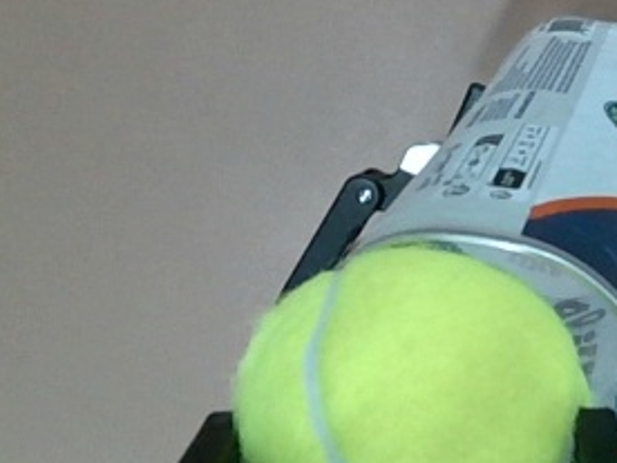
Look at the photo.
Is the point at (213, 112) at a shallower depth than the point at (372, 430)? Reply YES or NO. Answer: NO
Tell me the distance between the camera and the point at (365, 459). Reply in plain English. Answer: 0.139 m, roughly.
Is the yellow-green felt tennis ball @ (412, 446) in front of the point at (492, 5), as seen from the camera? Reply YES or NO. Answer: YES
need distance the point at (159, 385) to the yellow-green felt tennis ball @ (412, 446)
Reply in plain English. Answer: It comes to 0.470 m.
